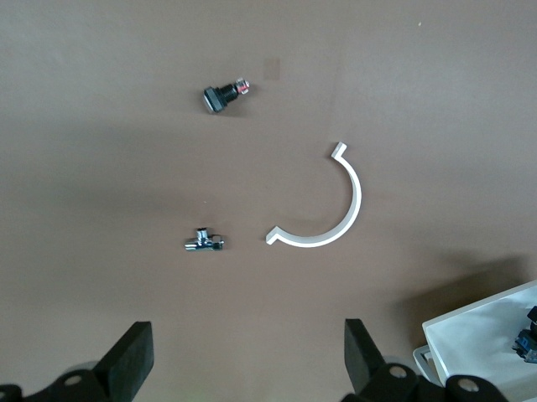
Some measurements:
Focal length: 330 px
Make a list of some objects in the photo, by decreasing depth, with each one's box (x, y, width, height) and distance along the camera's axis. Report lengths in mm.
white plastic bin: [423, 281, 114, 121]; 526 mm
white curved plastic part: [266, 142, 96, 106]; 526 mm

